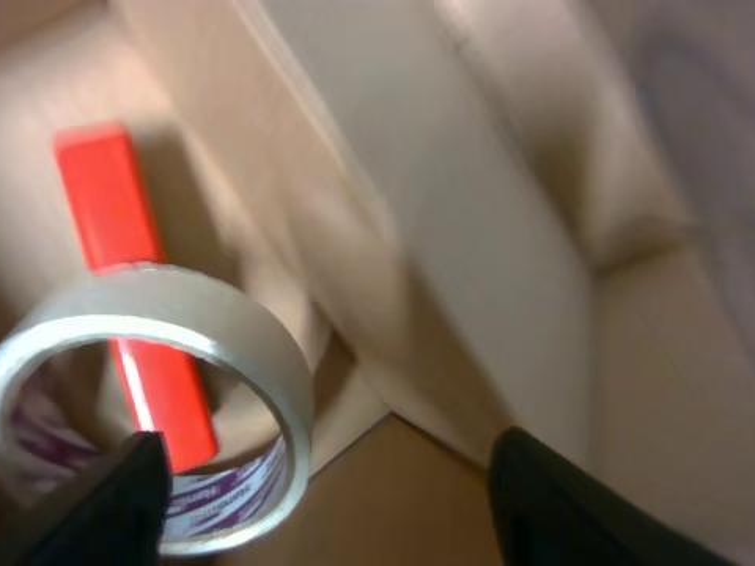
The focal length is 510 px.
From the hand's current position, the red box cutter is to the left.
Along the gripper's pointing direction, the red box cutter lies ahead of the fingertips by 3.2 inches.
